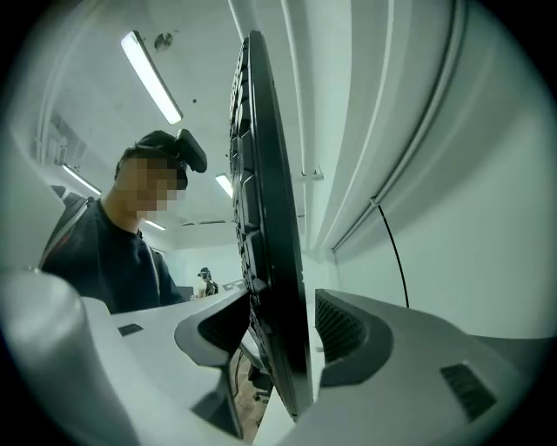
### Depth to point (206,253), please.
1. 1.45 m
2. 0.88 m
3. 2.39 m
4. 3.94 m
4

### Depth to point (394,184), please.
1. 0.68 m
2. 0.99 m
1

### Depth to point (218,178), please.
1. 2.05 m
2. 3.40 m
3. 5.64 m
1

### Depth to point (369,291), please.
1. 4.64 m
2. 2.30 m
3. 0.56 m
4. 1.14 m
4

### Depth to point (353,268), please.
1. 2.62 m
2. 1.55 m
2

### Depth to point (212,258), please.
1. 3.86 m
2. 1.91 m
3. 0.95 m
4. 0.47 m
1

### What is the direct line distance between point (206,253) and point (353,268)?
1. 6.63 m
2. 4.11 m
2

